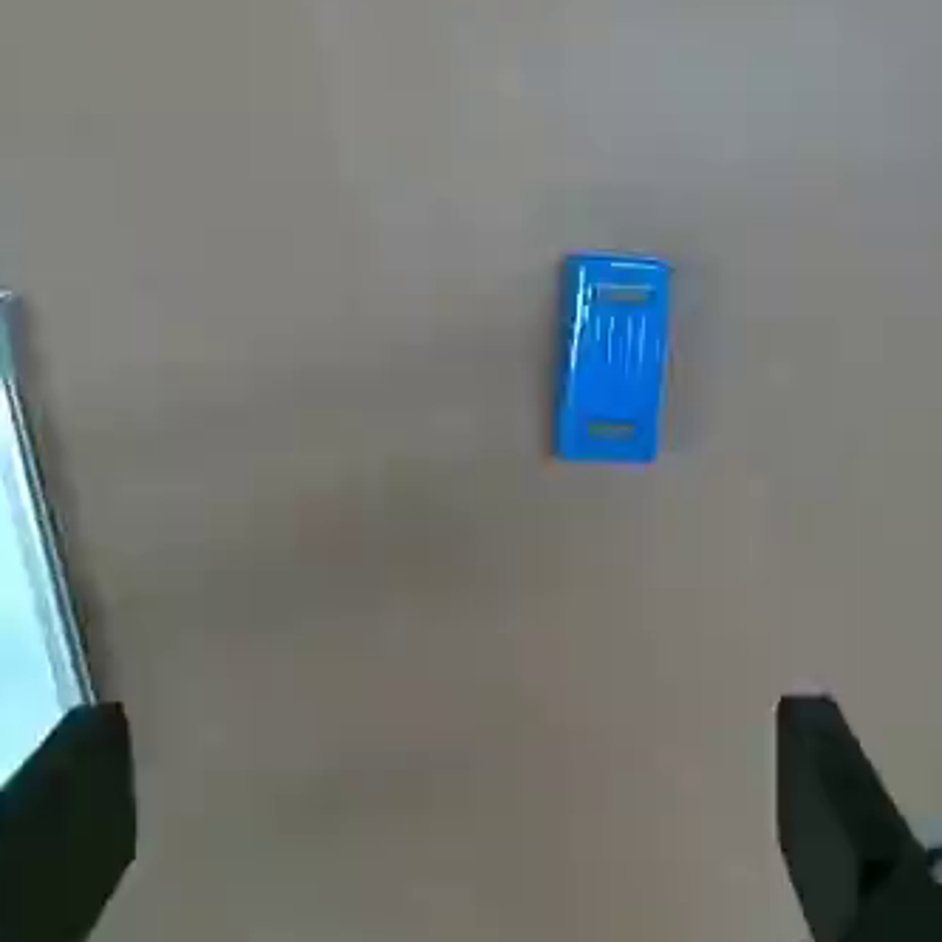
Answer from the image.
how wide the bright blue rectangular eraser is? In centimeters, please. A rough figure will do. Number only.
5

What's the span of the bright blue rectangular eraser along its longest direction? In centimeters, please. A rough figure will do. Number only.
11

